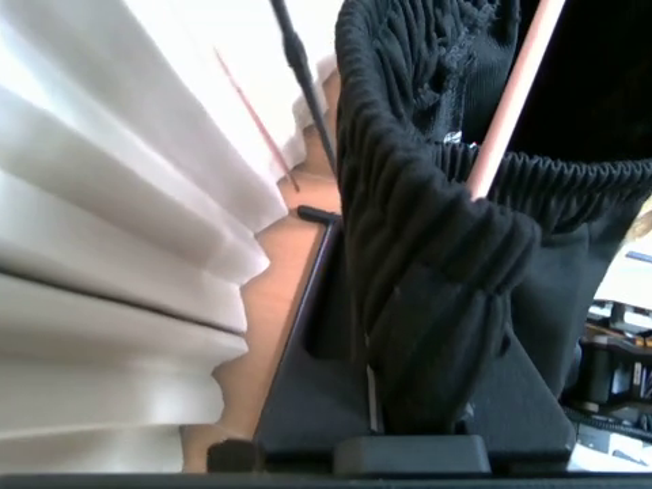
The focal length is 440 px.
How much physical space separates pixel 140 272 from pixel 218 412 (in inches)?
23.37

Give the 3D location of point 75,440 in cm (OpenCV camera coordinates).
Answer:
(-42.0, 33.1, 76.7)

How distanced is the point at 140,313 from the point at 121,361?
4.15 inches

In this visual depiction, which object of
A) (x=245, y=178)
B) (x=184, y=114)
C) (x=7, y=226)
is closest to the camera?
(x=7, y=226)

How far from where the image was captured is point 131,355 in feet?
2.88

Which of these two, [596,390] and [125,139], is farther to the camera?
[596,390]

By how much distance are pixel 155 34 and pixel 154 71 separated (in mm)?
55

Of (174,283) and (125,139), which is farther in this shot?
(174,283)

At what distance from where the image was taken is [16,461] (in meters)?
0.67

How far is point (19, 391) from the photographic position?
0.65 m

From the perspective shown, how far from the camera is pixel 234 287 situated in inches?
50.28

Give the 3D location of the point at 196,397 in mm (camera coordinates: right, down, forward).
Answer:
(-325, 387, 1137)

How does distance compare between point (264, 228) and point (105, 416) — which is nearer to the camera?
point (105, 416)

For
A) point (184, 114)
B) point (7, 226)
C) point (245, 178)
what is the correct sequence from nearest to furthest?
point (7, 226) < point (184, 114) < point (245, 178)

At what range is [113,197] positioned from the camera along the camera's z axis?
0.71 meters

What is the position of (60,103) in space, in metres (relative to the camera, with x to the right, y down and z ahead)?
(-0.326, -0.174, 0.565)

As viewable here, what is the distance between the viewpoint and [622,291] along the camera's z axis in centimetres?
97.0

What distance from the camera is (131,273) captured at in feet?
2.62

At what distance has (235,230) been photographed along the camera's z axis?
1.14 m

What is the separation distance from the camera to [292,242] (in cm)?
139.6

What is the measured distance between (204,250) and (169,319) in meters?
0.18

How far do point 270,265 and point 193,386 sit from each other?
420 millimetres

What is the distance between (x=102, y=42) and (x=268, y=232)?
2.829 ft
